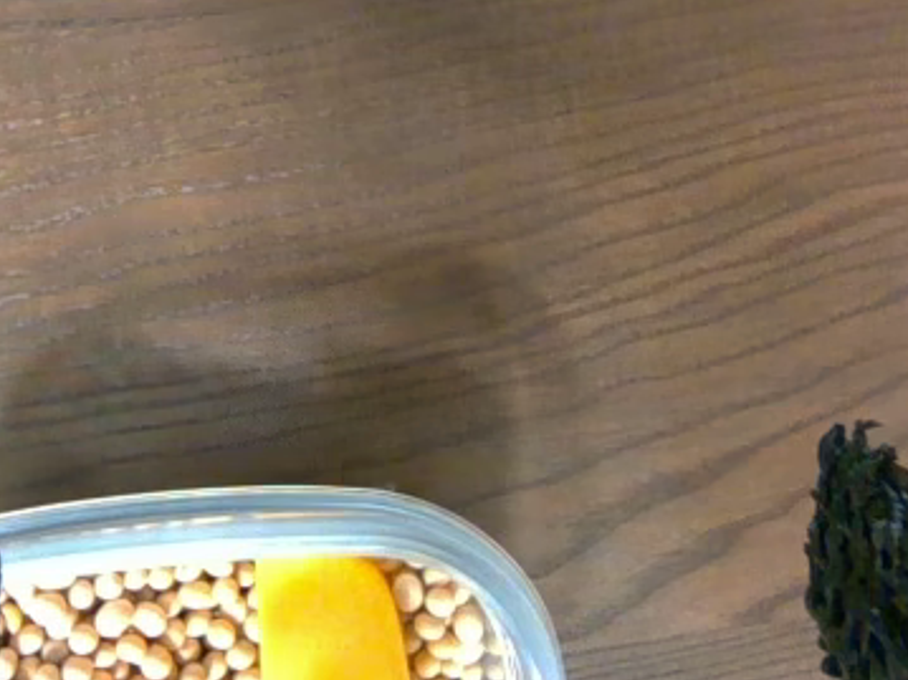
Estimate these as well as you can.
Which way, and how far, should the hand shift sideways to be centered on the yellow scoop @ 330,625? Answer in a sentence. That's 10 millimetres left.
Operator check: the container @ 251,522 left or right of TCP? Tell me briefly. Confirmed: left.
how far till the fingertips are even with the container @ 251,522
Tell me briefly. 51 millimetres from the fingertips.
vertical offset, wrist-cam image, gripper line to the yellow scoop @ 330,625
Answer in a sentence. It's 68 millimetres down.
